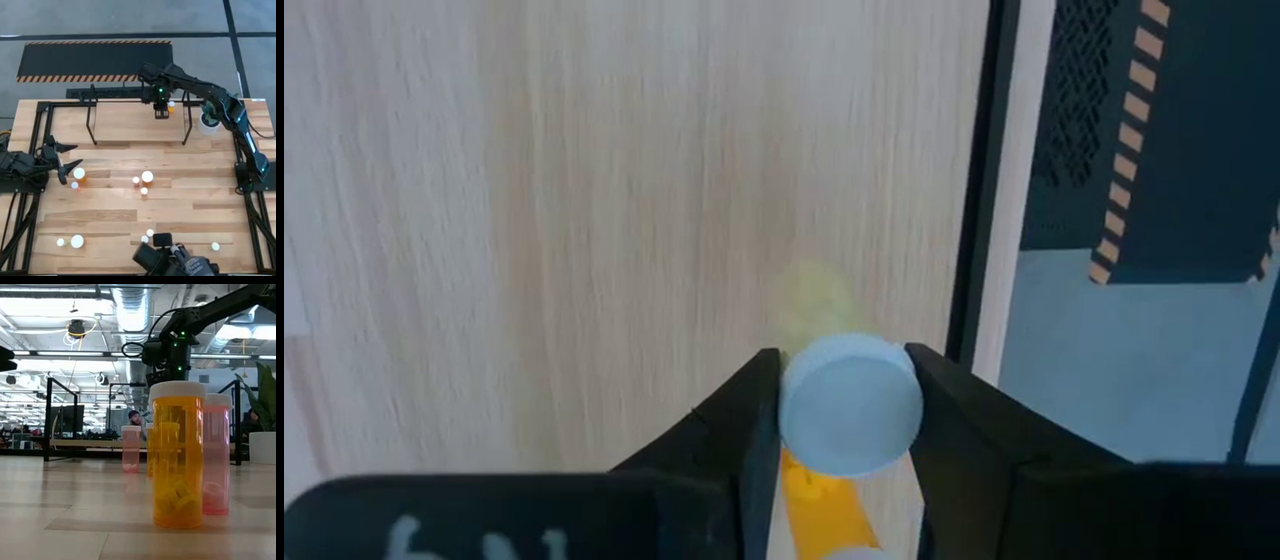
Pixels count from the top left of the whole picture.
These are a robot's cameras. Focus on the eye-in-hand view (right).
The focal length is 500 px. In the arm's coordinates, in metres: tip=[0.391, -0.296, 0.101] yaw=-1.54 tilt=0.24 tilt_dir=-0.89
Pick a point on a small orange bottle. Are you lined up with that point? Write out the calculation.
Small orange bottle: pixel (848, 408)
Where the gripper would land: (835, 367)
Gap right in the image ≈ -0.005 m, after correcting for the viewing angle (in raw pixels, the point is right of the landing spot)
Gap up in the image ≈ 0.003 m
Image right, in the arm's axes = (cos(yaw), sin(yaw)) = (cos(-1.54), sin(-1.54)) = (0.031, -1.000)
Image up, in the arm's axes = (-sin(yaw), cos(yaw)) = (1.000, 0.031)
Move = gap right * image right + gap up * image up = -0.005 * (0.031, -1.000) + 0.003 * (1.000, 0.031) = (0.003, 0.005) m
Goal = tip + move = (0.391, -0.296) + (0.003, 0.005) = (0.394, -0.291) m
Distance to move = sqrt(0.003^2 + 0.005^2) = 0.006 m
Lined up (within 0.02 m)? 0.006 < 0.02, so yes
